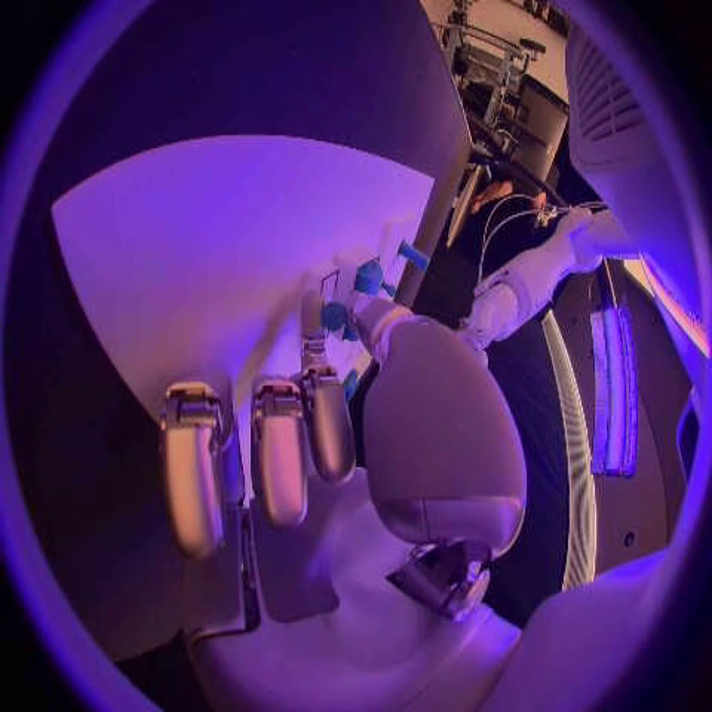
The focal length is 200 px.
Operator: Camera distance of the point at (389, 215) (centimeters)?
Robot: 18.8 cm.
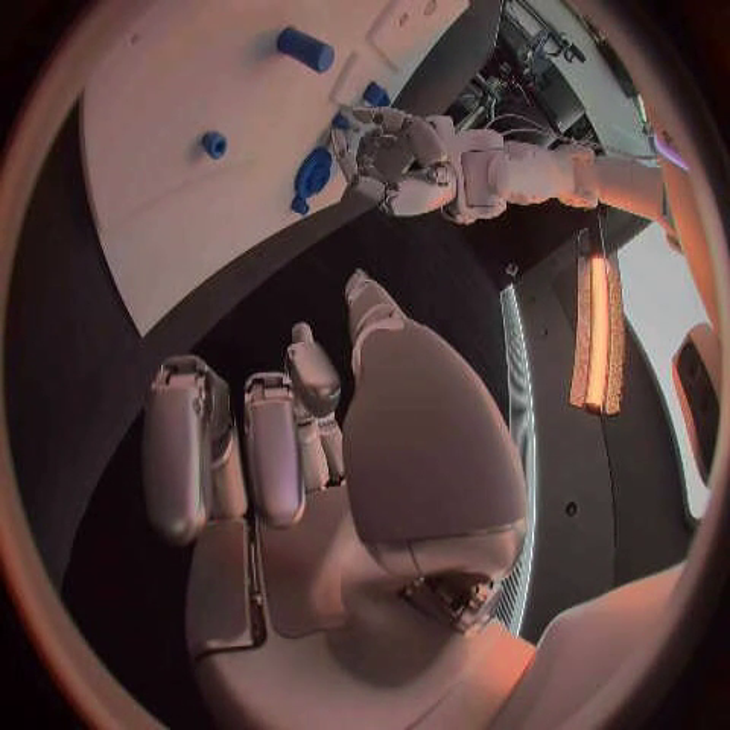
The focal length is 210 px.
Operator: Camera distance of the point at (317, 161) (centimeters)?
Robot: 19.5 cm.
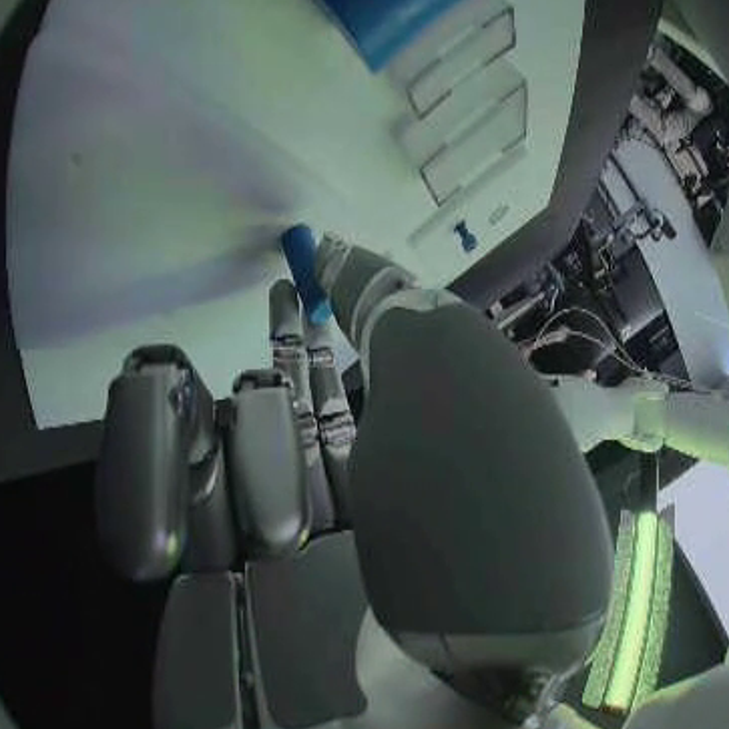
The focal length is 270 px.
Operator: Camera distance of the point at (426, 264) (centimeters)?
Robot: 24.5 cm.
